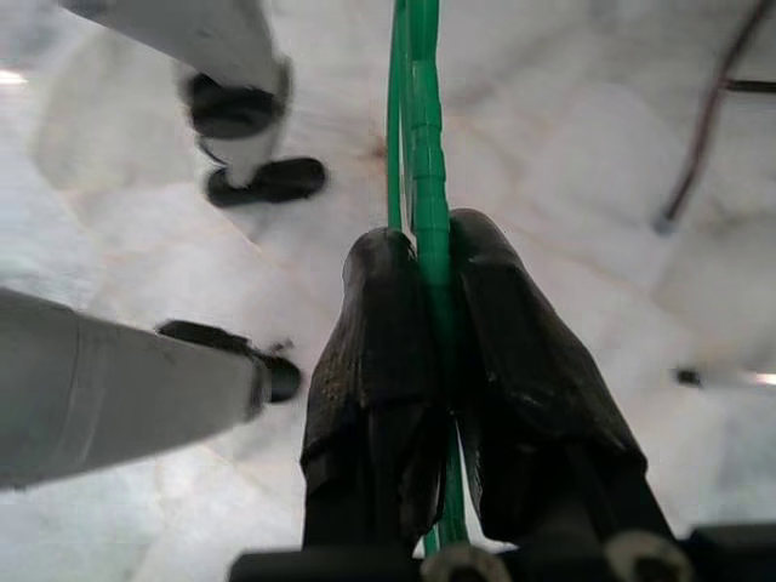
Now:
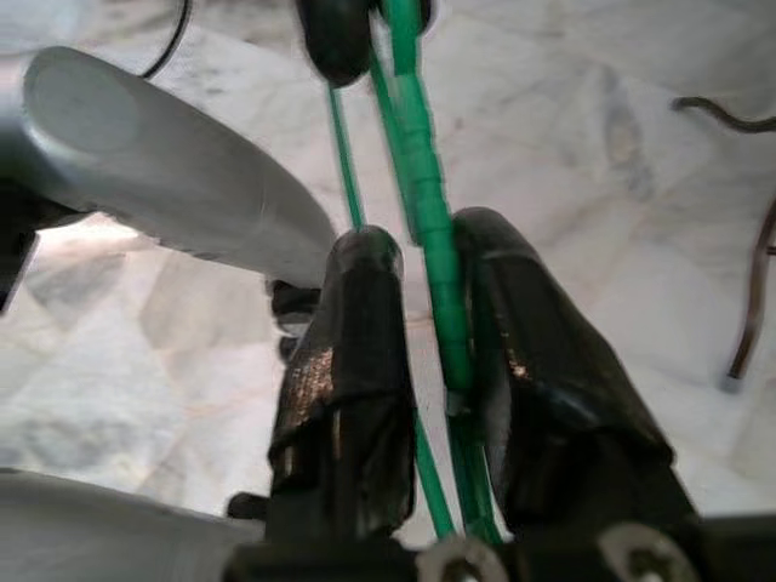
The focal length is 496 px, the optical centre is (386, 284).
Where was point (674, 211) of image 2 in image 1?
[635, 45]
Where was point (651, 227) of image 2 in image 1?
[610, 62]
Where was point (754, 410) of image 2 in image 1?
[682, 250]
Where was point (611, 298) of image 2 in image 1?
[562, 139]
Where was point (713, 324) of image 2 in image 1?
[657, 167]
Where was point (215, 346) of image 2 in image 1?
[130, 187]
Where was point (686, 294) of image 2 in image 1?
[636, 135]
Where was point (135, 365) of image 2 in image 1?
[35, 209]
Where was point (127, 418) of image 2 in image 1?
[36, 268]
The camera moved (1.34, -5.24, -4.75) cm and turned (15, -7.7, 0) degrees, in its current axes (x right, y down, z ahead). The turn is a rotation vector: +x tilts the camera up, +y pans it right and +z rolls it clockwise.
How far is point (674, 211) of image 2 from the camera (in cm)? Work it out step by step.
In image 1: (635, 45)
Lens distortion: small
With the camera's turn undone = (635, 45) rotated by (-15, 7.7, 0) degrees = (698, 178)
Shift in y = 178 - 211 = -33 px
Pixels from centre = 178 - 284 = -106 px
Depth = (focal length × move down - pixels from centre × move ahead) / shift = (496 × (-5.24) - (-106) × (-4.75)) / (-33) = (-2599.04 - 503.5) / (-33) = -3102.54 / (-33) = 94.0 cm
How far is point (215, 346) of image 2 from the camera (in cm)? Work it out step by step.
In image 1: (130, 187)
Lens distortion: small
With the camera's turn undone = (130, 187) rotated by (-15, 7.7, 0) degrees = (213, 320)
Shift in y = 320 - 346 = -26 px
Pixels from centre = 320 - 284 = 36 px
Depth = (focal length × move down - pixels from centre × move ahead) / shift = (496 × (-5.24) - 36 × (-4.75)) / (-26) = (-2599.04 - (-171)) / (-26) = -2428.04 / (-26) = 93.4 cm
